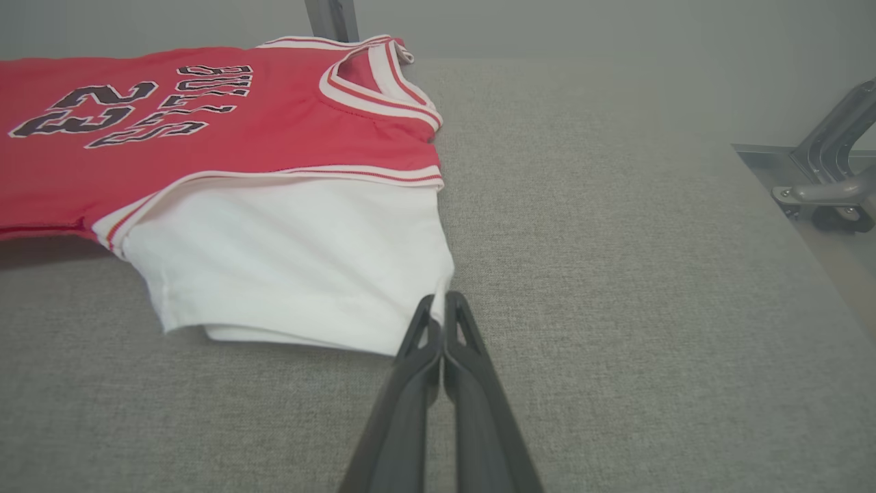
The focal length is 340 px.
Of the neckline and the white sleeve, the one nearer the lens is the white sleeve.
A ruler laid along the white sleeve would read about 0.129 meters.
